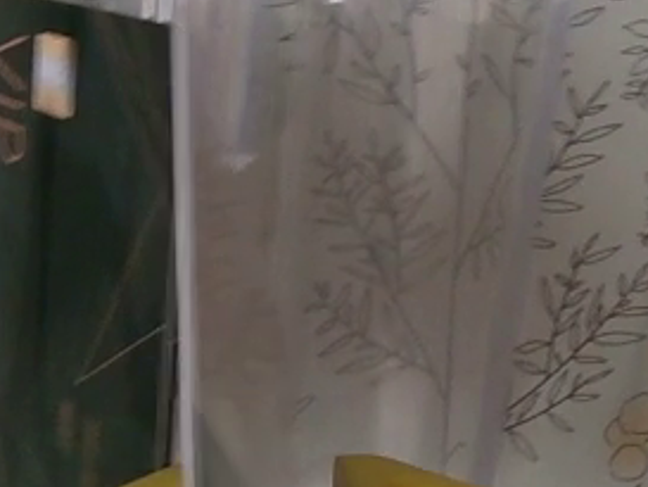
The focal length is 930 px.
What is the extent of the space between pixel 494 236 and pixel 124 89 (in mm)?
73

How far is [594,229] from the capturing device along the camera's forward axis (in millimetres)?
173

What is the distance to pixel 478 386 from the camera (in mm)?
180

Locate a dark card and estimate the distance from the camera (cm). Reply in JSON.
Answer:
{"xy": [70, 291], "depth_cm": 14.7}

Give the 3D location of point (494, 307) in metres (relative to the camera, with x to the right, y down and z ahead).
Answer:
(0.031, 0.011, 0.175)

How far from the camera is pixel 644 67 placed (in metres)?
0.16

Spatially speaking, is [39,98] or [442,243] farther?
[442,243]

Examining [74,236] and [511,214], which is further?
[511,214]

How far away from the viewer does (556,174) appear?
16.9 cm

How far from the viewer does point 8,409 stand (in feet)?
0.53

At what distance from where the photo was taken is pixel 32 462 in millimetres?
162

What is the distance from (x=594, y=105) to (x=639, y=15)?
0.02 metres

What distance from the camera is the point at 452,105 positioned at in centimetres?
16.1

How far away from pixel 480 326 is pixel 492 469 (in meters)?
0.03

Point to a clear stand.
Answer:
[461, 172]

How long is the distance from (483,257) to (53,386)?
0.257 ft

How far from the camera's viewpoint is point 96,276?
14.4cm

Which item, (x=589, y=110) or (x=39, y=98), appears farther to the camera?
(x=589, y=110)

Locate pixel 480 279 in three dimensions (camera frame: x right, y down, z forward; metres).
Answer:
(0.028, 0.006, 0.173)
